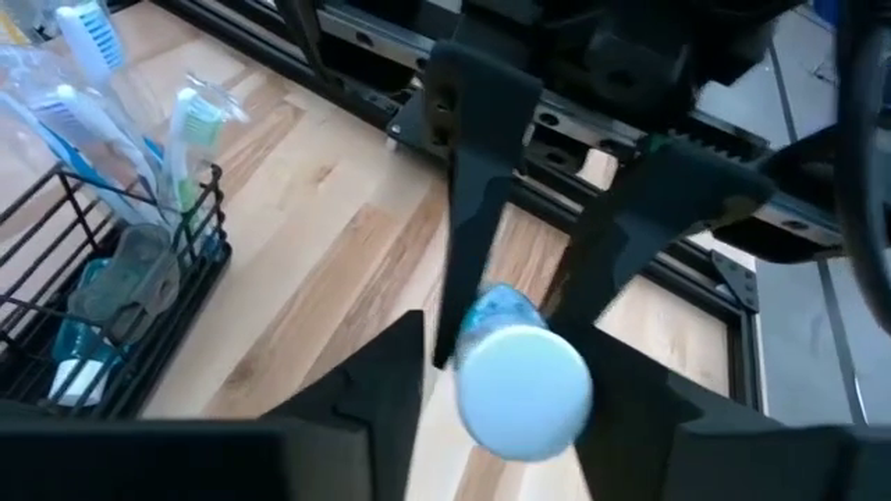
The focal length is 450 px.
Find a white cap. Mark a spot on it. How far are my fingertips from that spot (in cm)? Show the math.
Where the fingertips would meet: pixel (490, 329), depth ≈ 10.9 cm
White cap: pixel (524, 376), depth ≈ 7.1 cm
Ahead = object depth - fingertip depth = 7.1 - 10.9 = -3.8 cm
Right of the fingertips ≈ 0.2 cm
Down from the fingertips ≈ 0.1 cm
Distance = √(ahead² + right² + down²) = √((-3.8)² + 0.2² + 0.1²) = 3.8 cm
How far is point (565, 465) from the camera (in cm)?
34.5
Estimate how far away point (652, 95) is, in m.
0.112
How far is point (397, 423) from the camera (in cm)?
7.4
